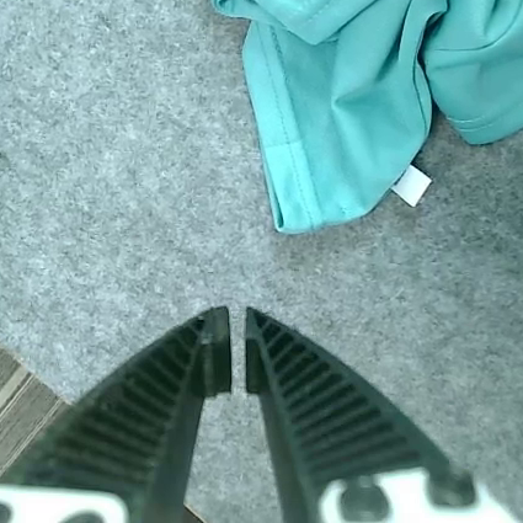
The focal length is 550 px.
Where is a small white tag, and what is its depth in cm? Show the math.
Location: (414, 183)
Edges: (402, 198), (422, 173)
Span in the image = √((422 − 402)² + (198 − 173)²) = 32 px
Actual span ≈ 1.3 cm
Depth = focal length × actual span / span in the image = 550 × 1.3 / 32 = 22.3 cm
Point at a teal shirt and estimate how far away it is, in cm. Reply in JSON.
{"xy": [490, 25], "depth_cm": 19.9}
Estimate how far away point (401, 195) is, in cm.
23.8
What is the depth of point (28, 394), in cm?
106.6
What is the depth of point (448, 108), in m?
0.228
